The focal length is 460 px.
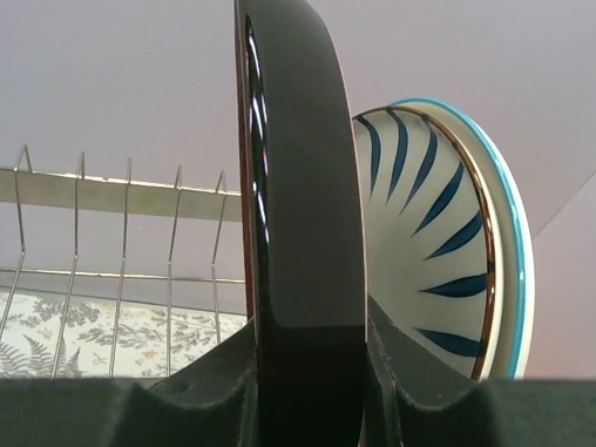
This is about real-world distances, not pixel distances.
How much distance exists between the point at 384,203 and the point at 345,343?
15.9 cm

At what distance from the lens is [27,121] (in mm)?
496

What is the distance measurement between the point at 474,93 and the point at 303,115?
1.487 feet

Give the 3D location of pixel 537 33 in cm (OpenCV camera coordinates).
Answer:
(23.8, -18.9, 44.7)

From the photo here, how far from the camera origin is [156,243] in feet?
2.060

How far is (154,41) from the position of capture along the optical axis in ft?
1.470

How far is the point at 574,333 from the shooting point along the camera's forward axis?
1.794ft

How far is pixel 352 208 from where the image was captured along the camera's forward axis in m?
0.095

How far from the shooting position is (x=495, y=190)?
17.1 cm

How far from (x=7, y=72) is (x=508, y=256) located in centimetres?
49.0

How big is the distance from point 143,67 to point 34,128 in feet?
0.465

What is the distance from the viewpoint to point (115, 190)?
317 millimetres

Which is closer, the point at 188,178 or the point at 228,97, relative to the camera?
the point at 228,97

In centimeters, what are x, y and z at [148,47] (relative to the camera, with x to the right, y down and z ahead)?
(-14.1, -16.7, 45.1)

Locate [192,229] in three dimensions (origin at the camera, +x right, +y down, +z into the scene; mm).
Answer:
(-137, 8, 617)

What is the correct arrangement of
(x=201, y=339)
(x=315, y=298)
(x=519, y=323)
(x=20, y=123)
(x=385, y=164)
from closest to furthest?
1. (x=315, y=298)
2. (x=519, y=323)
3. (x=385, y=164)
4. (x=20, y=123)
5. (x=201, y=339)

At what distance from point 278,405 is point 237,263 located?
1.921ft

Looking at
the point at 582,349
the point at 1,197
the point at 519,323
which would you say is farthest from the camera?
the point at 582,349

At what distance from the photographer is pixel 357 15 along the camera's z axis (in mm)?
438

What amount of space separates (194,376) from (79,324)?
2.036 feet

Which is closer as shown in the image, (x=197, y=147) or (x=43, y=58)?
(x=43, y=58)

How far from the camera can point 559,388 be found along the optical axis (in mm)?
32

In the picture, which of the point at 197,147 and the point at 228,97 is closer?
the point at 228,97
